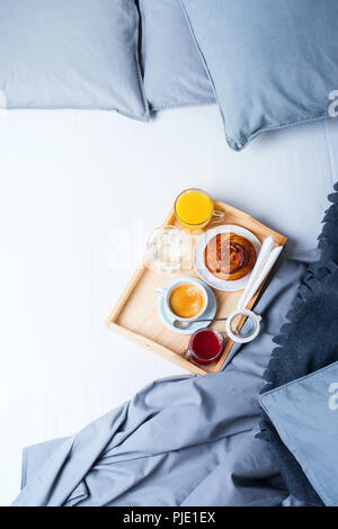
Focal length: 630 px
Input: Find the depth of the baked bun. Roughly is fine.
Output: 1.5 m
Input: what is distance of the glass of orange juice to the camera
Roughly is fine.
Output: 1.6 m
Input: depth of the spot at pixel 218,25
Roughly is fine.
Output: 1.6 m
